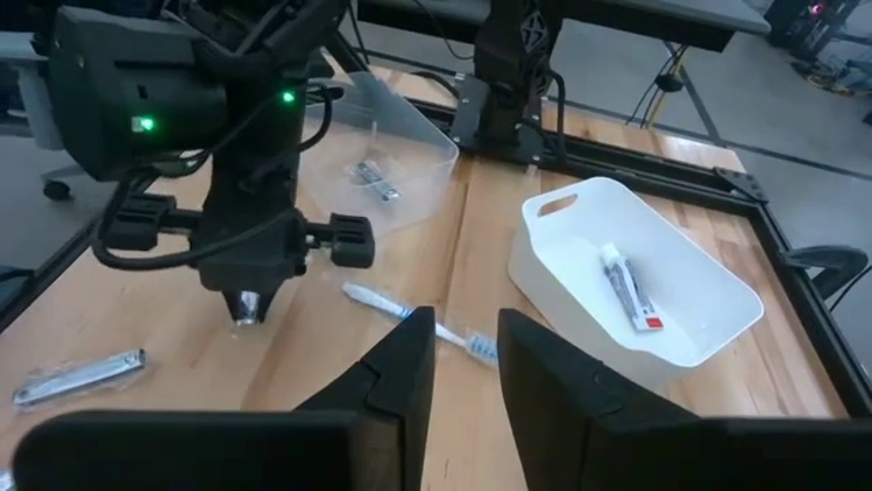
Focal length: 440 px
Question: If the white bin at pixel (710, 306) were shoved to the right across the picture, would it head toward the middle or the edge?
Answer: the edge

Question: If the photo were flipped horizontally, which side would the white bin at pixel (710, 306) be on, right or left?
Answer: left

